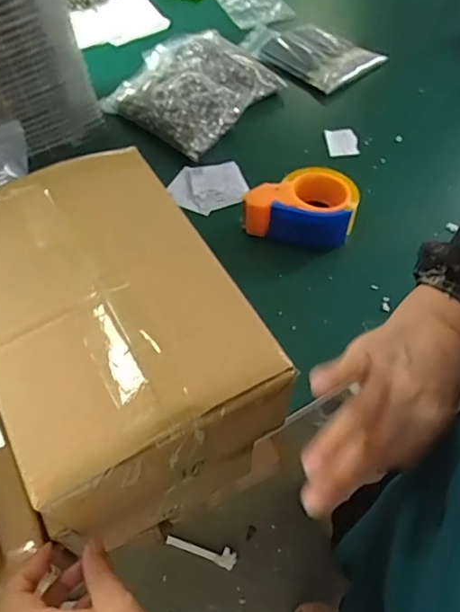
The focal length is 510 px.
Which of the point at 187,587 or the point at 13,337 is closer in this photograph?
the point at 13,337

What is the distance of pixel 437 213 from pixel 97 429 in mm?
583

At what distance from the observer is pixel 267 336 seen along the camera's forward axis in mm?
344

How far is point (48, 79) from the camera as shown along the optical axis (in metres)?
0.73

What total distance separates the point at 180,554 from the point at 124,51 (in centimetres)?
107.5

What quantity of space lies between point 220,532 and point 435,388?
38.52 inches

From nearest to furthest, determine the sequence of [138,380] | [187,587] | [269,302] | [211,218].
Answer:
[138,380]
[269,302]
[211,218]
[187,587]

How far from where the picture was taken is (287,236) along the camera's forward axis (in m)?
0.67

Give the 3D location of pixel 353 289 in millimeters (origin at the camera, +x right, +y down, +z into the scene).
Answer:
(154, -20, 632)

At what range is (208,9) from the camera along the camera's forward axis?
108.9 centimetres

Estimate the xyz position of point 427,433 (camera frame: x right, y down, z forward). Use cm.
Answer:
(11.4, 7.4, 29.3)

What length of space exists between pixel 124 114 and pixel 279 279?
0.42 metres

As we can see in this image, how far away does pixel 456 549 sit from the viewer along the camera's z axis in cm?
23.8

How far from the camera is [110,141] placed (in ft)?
2.79

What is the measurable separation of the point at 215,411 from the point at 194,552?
95.0 centimetres

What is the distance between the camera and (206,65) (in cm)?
86.5

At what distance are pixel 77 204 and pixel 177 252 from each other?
0.09m

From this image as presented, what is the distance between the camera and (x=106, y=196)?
411 millimetres

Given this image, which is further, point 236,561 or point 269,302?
point 236,561

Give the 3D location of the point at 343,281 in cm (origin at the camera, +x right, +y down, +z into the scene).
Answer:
(14.3, -3.1, 63.7)

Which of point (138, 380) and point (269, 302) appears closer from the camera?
point (138, 380)

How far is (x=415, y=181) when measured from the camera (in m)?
0.74

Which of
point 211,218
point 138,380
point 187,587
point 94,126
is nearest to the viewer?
point 138,380
